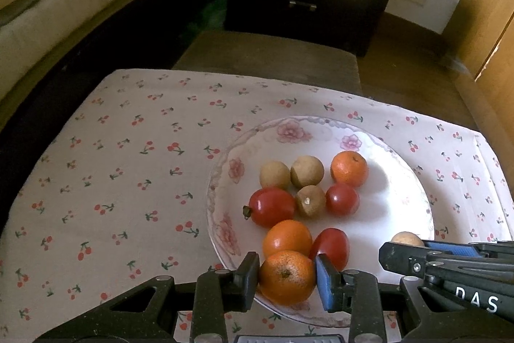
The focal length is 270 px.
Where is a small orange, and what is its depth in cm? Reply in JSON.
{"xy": [287, 277], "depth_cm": 13.7}
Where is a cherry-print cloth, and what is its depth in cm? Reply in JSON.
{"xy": [120, 177], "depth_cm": 21.7}
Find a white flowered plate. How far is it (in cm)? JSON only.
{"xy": [403, 203], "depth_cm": 23.3}
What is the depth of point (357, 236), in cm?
22.3
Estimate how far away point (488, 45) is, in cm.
73.1
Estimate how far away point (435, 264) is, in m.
0.100
